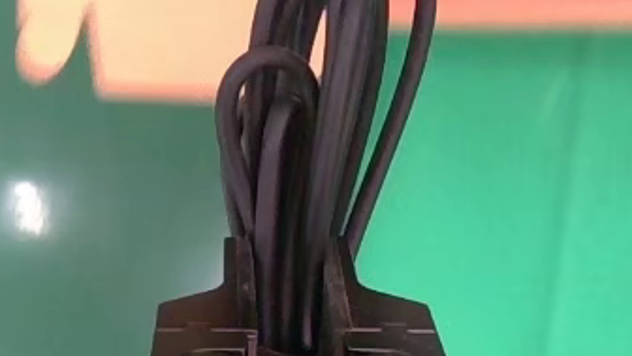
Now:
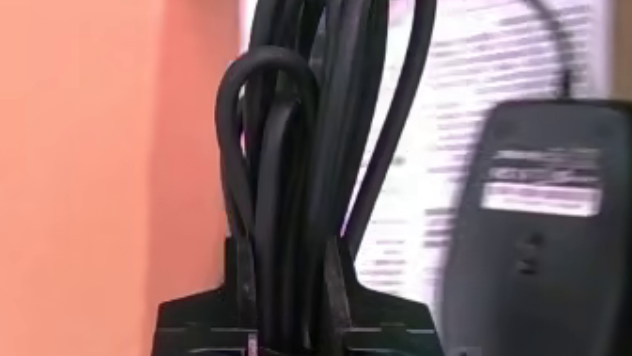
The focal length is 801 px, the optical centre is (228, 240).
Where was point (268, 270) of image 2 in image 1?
on the gripper
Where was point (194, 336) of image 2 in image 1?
on the gripper
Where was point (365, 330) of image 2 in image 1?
on the gripper
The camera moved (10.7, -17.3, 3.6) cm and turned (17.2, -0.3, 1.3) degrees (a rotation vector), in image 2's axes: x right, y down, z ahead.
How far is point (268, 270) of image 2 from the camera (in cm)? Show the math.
Same point in image 1: it moves with the camera, so can't triangulate
Depth ≈ 15.2 cm
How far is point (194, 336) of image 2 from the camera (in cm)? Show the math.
Same point in image 1: it moves with the camera, so can't triangulate
Depth ≈ 13.4 cm
